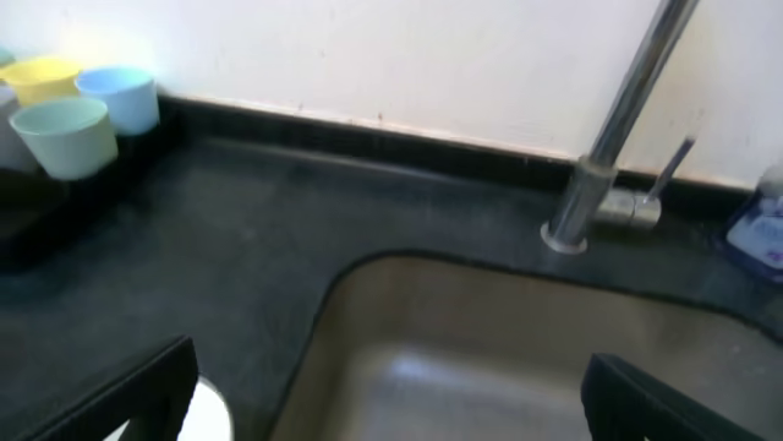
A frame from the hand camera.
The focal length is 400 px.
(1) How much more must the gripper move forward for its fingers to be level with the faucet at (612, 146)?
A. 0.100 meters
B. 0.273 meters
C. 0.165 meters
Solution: B
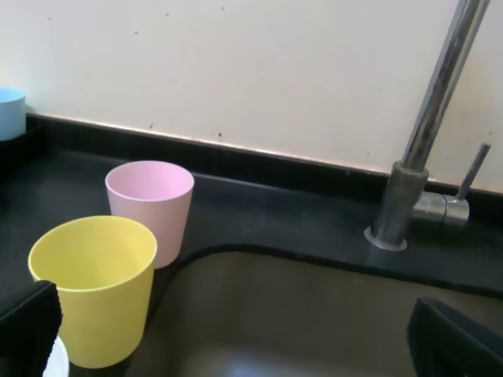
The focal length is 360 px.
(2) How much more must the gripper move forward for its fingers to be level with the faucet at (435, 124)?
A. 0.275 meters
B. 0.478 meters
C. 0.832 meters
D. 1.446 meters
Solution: A
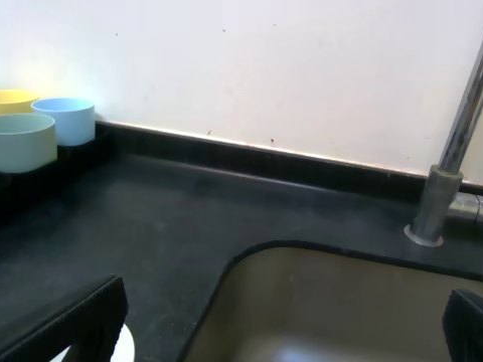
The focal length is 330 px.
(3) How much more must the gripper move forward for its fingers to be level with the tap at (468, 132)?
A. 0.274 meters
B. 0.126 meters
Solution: A
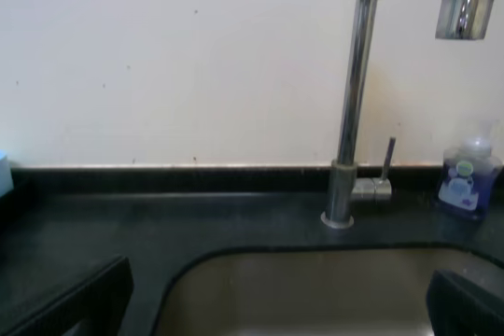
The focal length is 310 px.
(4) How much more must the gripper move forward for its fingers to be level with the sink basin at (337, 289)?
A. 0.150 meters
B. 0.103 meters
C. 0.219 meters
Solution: C
